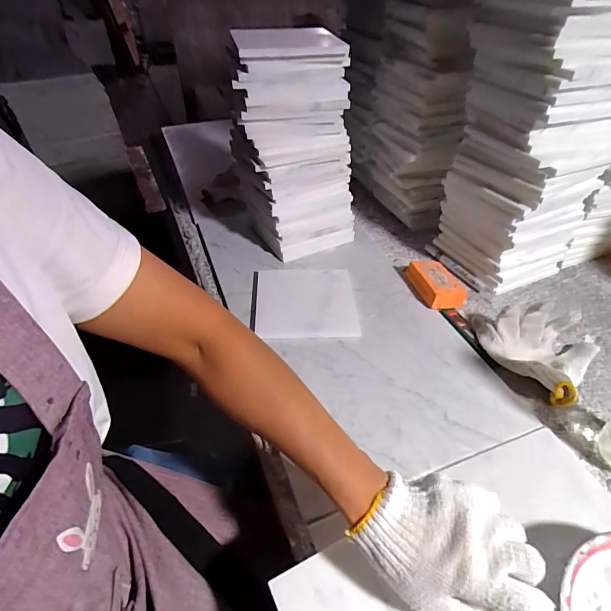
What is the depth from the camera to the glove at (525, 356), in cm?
56.0
